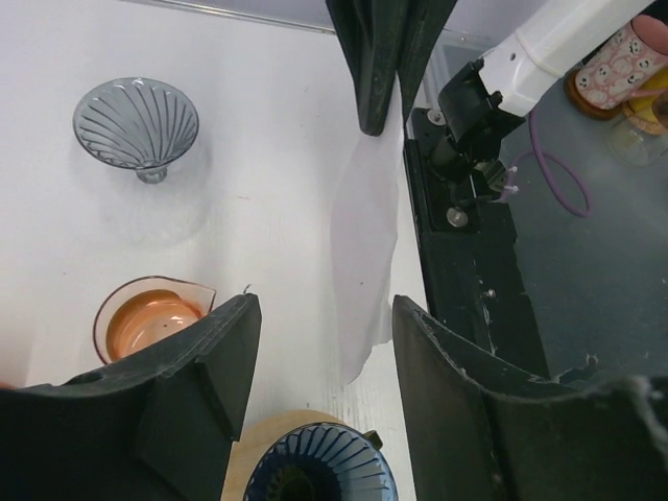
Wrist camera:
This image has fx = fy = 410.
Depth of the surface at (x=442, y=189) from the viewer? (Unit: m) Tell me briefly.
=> The depth of the surface at (x=442, y=189) is 0.541 m.
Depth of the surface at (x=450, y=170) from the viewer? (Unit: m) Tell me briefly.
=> The depth of the surface at (x=450, y=170) is 0.526 m.
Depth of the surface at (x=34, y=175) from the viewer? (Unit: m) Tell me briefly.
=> The depth of the surface at (x=34, y=175) is 0.425 m.
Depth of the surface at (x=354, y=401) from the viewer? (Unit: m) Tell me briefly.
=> The depth of the surface at (x=354, y=401) is 0.409 m.
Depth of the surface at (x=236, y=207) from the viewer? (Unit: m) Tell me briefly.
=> The depth of the surface at (x=236, y=207) is 0.464 m.
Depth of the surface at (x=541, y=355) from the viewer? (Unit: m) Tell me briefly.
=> The depth of the surface at (x=541, y=355) is 0.478 m.
